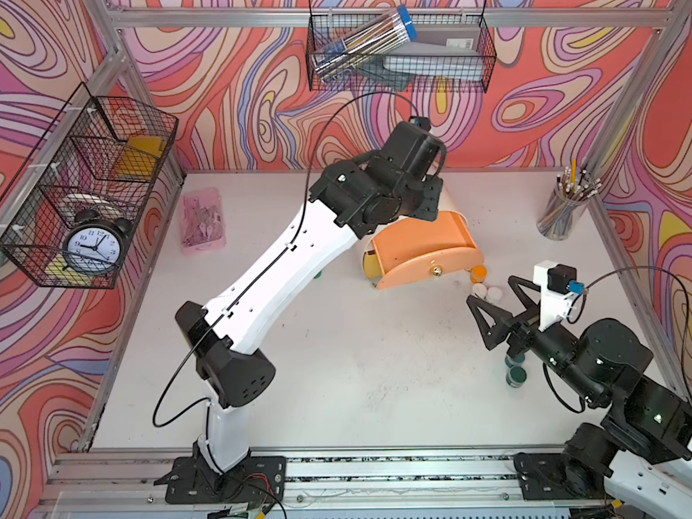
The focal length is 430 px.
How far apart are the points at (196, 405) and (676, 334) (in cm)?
97.6
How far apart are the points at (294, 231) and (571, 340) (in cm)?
40.7
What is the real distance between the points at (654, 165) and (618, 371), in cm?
69.0
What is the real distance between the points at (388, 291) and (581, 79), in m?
0.697
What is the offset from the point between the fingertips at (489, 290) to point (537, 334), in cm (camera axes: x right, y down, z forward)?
4.2, 4.6, -8.6
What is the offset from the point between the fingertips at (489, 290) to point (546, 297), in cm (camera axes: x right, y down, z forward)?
4.7, -0.9, -10.5
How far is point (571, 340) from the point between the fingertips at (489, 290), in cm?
14.0
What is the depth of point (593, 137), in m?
1.190
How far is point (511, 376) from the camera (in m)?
0.836
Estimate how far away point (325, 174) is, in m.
0.511
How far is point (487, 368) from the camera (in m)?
0.877
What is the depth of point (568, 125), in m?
1.160
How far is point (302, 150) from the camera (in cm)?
121.0
